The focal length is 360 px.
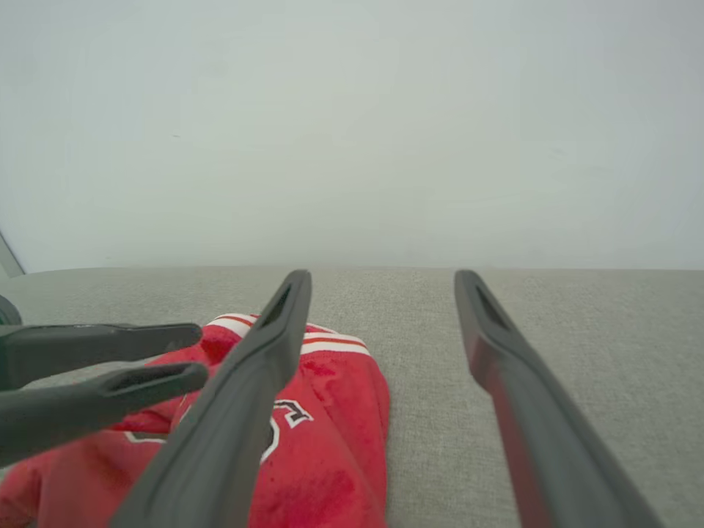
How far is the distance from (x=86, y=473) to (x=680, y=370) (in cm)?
36.4

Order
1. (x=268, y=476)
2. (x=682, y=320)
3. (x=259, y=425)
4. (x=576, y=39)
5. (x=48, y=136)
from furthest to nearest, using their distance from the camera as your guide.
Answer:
(x=48, y=136)
(x=576, y=39)
(x=682, y=320)
(x=268, y=476)
(x=259, y=425)

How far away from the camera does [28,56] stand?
605 mm

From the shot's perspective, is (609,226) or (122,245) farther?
(122,245)

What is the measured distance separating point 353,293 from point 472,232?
27.5 cm

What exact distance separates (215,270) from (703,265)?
72.0 cm

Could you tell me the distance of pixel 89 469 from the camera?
0.174 metres

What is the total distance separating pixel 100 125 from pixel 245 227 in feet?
0.990

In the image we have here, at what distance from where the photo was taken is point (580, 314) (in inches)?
11.91

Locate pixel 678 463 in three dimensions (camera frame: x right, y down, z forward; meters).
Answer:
(0.180, 0.111, 0.178)

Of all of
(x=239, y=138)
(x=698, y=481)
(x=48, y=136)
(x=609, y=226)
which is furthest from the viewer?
(x=48, y=136)

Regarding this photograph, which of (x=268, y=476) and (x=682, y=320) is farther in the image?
(x=682, y=320)

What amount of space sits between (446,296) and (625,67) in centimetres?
38.5

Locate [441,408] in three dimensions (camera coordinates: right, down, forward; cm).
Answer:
(5.9, 9.5, 23.2)

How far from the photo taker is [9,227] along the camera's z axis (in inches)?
31.83

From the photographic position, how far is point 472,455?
0.659ft

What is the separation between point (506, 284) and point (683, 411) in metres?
0.183

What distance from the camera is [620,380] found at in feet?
0.760

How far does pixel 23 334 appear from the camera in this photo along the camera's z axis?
14.9 centimetres

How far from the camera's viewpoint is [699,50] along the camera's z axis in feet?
1.281

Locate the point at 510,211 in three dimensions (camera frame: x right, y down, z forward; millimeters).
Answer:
(243, -81, 531)

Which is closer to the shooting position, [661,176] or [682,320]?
[682,320]

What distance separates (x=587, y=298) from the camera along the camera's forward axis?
324 mm
